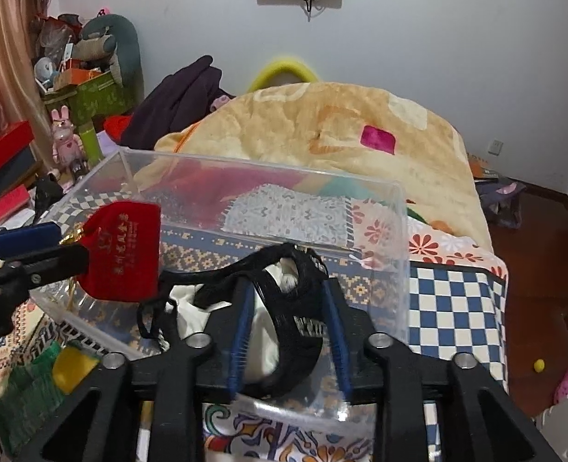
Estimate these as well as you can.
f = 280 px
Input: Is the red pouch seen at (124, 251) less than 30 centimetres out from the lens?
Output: Yes
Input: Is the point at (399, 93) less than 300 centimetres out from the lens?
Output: Yes
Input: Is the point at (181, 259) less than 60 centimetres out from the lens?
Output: Yes
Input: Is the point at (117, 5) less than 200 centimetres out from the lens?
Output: Yes
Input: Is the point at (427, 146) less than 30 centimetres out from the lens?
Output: No
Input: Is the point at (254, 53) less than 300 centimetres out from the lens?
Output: Yes
